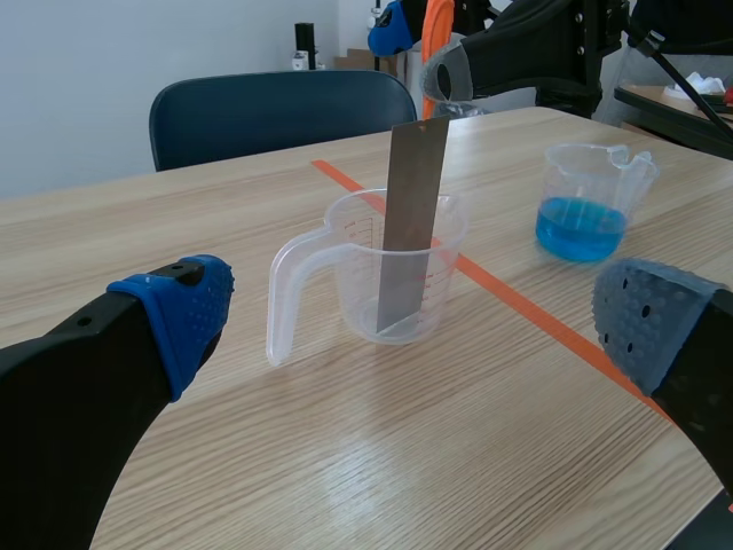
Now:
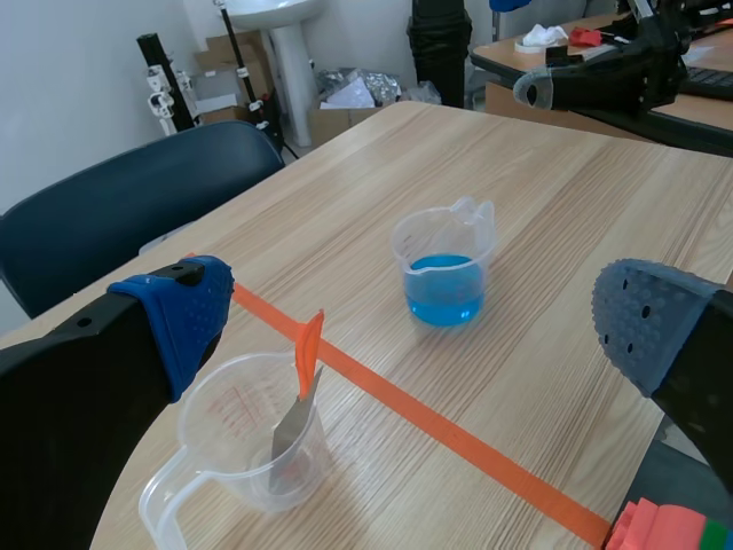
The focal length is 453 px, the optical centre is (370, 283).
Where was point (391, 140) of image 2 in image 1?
[526, 129]
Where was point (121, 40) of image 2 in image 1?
[282, 22]
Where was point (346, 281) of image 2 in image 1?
[471, 209]
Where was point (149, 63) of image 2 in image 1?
[298, 47]
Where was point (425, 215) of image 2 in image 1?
[579, 150]
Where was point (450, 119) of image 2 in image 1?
[589, 127]
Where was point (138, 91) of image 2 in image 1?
[280, 68]
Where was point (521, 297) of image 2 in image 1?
[656, 260]
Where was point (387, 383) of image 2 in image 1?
[505, 286]
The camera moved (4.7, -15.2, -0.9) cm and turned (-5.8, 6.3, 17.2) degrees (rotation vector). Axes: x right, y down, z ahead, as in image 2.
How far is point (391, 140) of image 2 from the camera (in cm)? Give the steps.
Match in image 1: (526, 129)
Lens distortion: small
Without the rotation = (526, 129) rotated by (5.8, -6.3, -17.2) degrees = (419, 48)
Parallax in y = 48 - 140 = -92 px
Pixels from centre = 48 - 283 = -235 px
Depth = (focal length × move down - pixels from centre × move ahead) / parallax = (453 × (-15.2) - (-235) × (-0.9)) / (-92) = (-6885.6 - 211.5) / (-92) = -7097.1 / (-92) = 77.1 cm
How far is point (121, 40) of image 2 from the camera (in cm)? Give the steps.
Match in image 1: (282, 22)
Lens distortion: small
Without the rotation = (282, 22) rotated by (5.8, -6.3, -17.2) degrees = (133, -4)
Parallax in y = -4 - 40 = -44 px
Pixels from centre = -4 - 283 = -287 px
Depth = (focal length × move down - pixels from centre × move ahead) / parallax = (453 × (-15.2) - (-287) × (-0.9)) / (-44) = (-6885.6 - 258.3) / (-44) = -7143.9 / (-44) = 162.4 cm
